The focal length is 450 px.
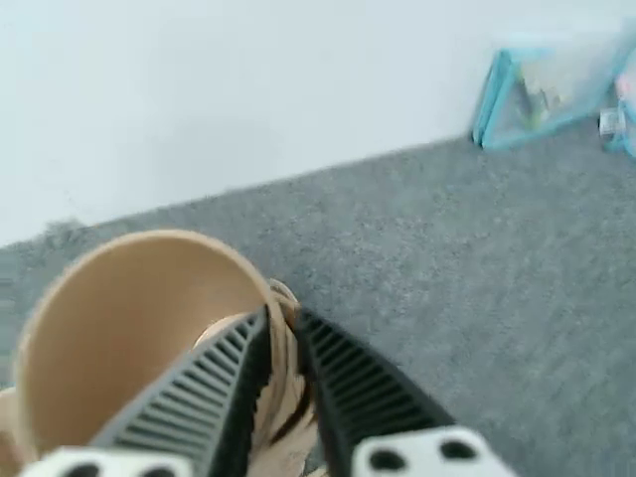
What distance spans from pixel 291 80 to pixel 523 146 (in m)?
0.293

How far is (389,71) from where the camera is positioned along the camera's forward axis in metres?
0.462

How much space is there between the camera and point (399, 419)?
0.274ft

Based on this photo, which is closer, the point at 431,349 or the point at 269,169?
the point at 431,349

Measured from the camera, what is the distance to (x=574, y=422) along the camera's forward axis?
348 millimetres

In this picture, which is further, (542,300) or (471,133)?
(471,133)

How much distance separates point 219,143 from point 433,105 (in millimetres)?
253

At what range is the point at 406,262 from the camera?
42.5 centimetres

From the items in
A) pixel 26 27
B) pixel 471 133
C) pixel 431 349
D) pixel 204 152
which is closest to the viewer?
pixel 26 27

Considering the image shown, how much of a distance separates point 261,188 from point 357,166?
0.361 feet

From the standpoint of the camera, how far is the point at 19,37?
0.306m

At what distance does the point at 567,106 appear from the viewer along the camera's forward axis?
59.1 cm

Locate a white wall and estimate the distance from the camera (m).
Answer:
(200, 89), 0.396 m

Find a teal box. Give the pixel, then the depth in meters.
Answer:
(542, 89), 0.544 meters

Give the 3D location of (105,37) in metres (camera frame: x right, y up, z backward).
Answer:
(-0.155, 0.150, -0.332)

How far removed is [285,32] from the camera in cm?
38.8

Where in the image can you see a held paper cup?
(120, 318)

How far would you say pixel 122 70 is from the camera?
0.356 meters

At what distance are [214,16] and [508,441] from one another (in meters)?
0.395

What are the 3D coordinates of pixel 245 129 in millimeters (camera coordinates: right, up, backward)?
(-70, 111, -447)
